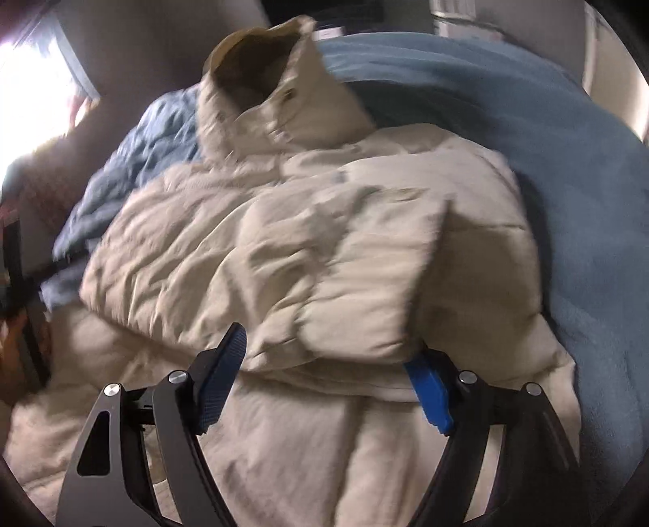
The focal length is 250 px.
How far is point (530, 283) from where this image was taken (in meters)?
0.12

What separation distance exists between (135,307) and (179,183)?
21.9 centimetres

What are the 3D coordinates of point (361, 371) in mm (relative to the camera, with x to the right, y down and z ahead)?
(20, 59, 128)

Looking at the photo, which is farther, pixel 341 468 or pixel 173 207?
pixel 173 207

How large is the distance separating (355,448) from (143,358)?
0.680 feet

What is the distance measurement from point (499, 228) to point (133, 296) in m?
0.31

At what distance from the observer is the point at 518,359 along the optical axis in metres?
0.10

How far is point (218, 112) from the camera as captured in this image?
0.28 meters

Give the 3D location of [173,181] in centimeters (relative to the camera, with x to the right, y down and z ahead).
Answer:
(-24.2, -13.1, 33.0)

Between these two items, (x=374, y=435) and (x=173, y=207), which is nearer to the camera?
(x=374, y=435)

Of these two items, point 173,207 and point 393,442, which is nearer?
point 393,442

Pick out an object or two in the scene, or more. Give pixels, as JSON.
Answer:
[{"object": "blue blanket", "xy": [547, 182]}]

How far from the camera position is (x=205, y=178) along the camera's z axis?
1.023ft

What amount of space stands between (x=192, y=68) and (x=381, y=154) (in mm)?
2182

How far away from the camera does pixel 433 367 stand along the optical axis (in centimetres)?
7.8

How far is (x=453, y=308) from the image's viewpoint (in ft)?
0.40

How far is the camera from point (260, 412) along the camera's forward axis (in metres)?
0.14

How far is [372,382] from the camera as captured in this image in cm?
12.5
